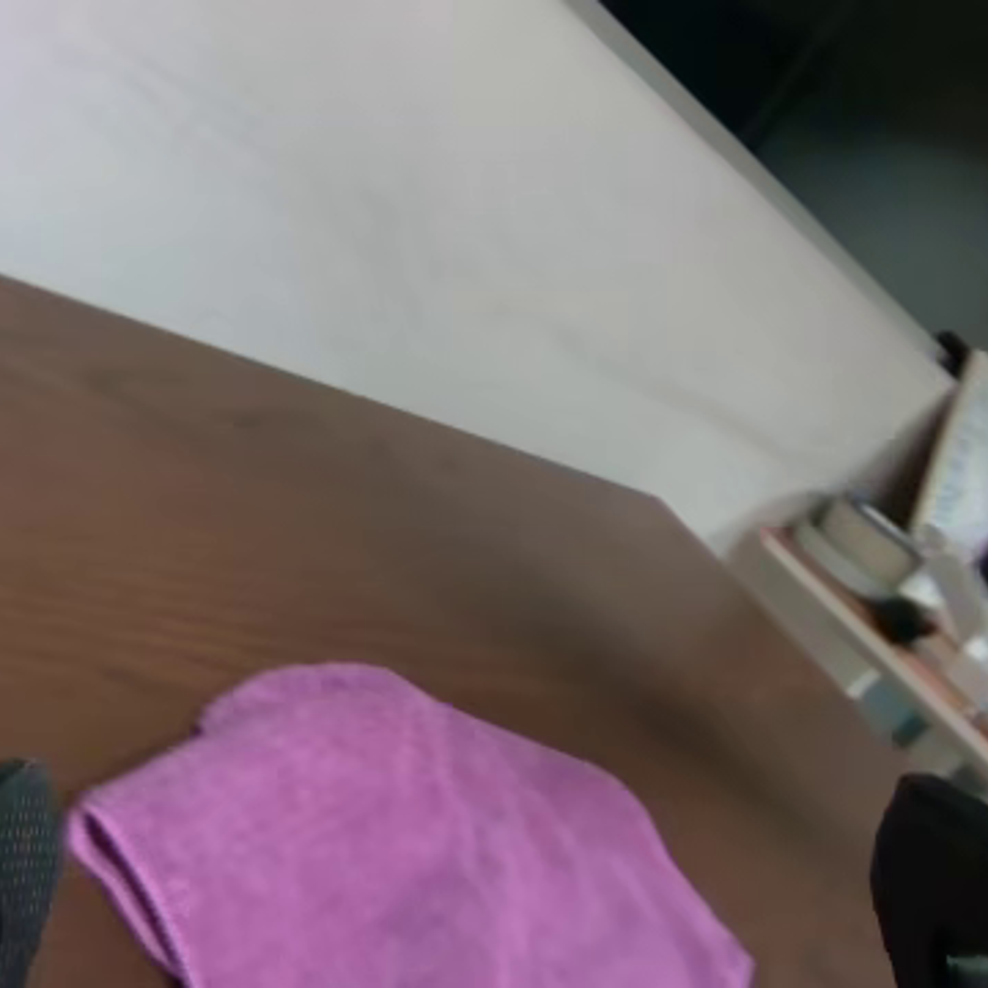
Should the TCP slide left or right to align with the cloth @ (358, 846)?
Pretty sure it's left.

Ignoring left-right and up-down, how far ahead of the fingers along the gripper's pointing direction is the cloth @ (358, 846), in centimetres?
Roughly 18.1 cm ahead of the tips.

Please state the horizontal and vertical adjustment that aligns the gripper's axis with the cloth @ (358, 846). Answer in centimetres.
The gripper should go 4.0 cm left and 20.4 cm down.

